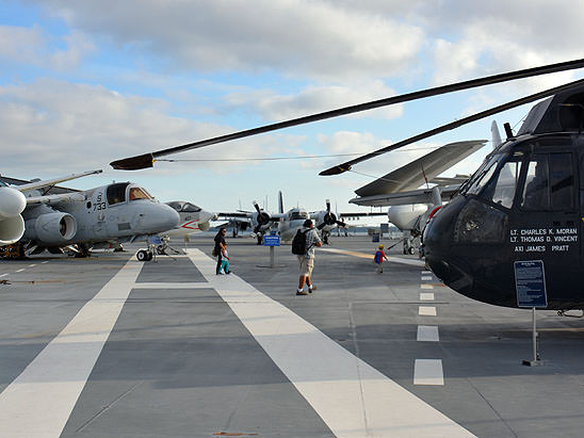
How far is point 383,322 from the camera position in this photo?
9.48 meters

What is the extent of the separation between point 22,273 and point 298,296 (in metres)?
11.7

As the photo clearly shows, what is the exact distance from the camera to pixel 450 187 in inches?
902

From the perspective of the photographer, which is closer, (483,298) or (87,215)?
(483,298)

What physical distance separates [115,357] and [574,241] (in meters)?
5.83

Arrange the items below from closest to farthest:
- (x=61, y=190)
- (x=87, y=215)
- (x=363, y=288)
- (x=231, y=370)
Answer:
(x=231, y=370) < (x=363, y=288) < (x=87, y=215) < (x=61, y=190)

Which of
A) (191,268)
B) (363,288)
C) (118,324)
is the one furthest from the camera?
(191,268)

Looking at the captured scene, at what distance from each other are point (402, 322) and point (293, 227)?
37.6 m

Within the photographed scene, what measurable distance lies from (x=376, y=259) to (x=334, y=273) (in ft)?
5.32

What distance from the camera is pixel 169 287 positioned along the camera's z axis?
49.6ft

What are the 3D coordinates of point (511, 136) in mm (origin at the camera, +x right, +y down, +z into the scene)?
(3173, -1189, 8502)

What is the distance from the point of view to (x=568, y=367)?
6.40m

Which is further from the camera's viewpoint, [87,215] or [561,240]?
[87,215]

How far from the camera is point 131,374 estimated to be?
609 centimetres

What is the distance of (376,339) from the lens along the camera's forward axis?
8022 millimetres

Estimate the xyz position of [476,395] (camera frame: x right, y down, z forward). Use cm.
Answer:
(166, 159, 526)

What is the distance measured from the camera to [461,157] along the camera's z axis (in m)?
21.0

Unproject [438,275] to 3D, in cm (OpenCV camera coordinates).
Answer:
(204, 78, 814)

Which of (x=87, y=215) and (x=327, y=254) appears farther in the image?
(x=327, y=254)

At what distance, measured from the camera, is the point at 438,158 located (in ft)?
67.6

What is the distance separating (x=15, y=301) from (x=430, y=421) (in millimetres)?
10280

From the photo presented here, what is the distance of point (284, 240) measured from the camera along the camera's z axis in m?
51.1

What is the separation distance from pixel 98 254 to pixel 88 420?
101 feet
